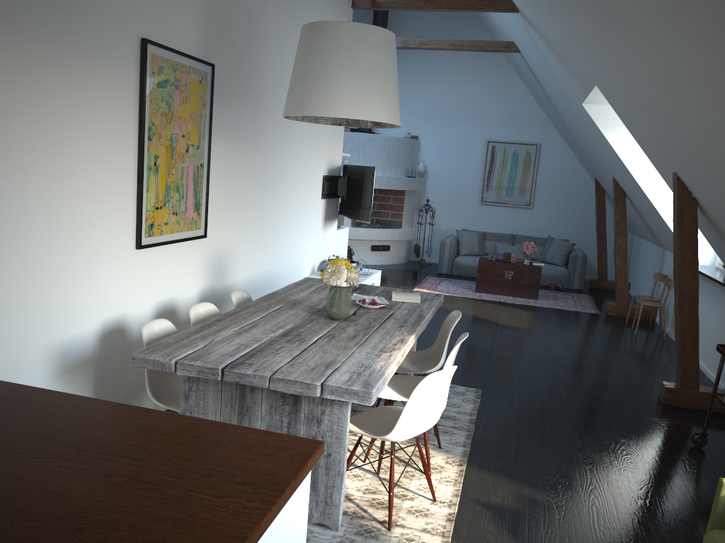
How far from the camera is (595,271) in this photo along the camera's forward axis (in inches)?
452

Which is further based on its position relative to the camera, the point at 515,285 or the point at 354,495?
the point at 515,285

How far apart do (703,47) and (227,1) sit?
3.05 metres

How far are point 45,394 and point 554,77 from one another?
6943 millimetres

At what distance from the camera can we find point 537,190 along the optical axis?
37.9 ft

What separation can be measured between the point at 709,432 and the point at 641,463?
99 cm

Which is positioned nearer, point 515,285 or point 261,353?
point 261,353

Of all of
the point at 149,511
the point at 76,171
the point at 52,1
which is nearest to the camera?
the point at 149,511

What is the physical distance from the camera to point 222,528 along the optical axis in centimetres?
133

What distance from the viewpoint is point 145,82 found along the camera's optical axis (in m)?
3.51

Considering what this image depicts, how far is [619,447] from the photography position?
4.19 meters

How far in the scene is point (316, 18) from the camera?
6.11 meters

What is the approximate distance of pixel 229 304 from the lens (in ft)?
16.3

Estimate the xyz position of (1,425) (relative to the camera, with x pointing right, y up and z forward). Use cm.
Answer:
(-99, -43, 173)

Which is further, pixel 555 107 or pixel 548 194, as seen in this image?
pixel 548 194

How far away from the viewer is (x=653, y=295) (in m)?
8.71

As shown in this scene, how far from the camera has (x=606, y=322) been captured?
803 cm

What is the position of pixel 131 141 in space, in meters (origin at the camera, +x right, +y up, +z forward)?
(-1.29, 0.72, 3.50)

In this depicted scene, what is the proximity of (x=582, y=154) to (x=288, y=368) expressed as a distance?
28.0ft

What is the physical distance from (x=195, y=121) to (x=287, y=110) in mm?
883

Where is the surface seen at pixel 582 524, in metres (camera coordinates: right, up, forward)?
(1.12, -1.29, 3.19)

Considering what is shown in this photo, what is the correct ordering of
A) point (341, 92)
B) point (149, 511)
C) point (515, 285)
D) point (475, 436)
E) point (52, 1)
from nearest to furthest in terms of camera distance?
point (149, 511), point (52, 1), point (341, 92), point (475, 436), point (515, 285)

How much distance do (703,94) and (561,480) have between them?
225 centimetres
